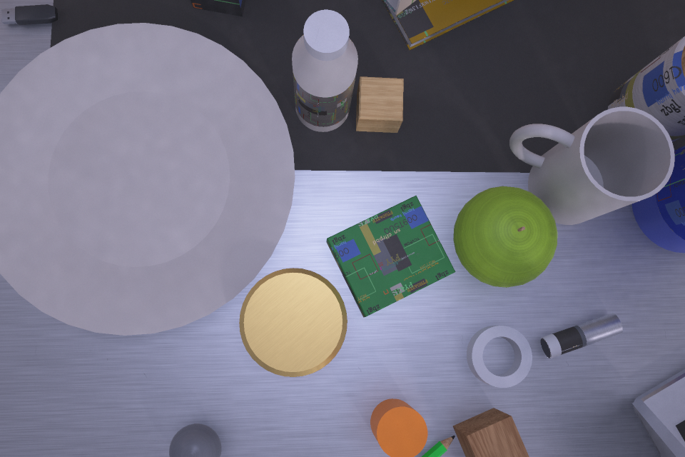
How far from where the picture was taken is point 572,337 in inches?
21.00

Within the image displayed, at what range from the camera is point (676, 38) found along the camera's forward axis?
0.596 meters

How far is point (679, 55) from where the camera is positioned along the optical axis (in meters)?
0.471

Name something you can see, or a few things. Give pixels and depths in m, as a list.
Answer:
- cube [379,104]: 0.535 m
- can [293,322]: 0.508 m

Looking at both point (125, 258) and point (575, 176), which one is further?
point (125, 258)

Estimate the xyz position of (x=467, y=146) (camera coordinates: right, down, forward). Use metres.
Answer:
(0.110, -0.072, 0.571)

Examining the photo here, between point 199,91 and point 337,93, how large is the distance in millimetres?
145

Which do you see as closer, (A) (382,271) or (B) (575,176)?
(B) (575,176)

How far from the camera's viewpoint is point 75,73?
1.809 ft

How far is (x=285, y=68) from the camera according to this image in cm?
57.4

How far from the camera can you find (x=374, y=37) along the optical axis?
582mm

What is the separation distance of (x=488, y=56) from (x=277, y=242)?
0.832ft

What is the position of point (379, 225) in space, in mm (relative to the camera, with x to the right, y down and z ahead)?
(31, -3, 532)

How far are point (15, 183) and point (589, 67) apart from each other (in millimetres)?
507

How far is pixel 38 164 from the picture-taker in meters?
0.544

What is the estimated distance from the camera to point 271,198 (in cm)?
54.1

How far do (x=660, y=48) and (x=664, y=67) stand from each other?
0.129m

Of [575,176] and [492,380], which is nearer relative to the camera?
[575,176]
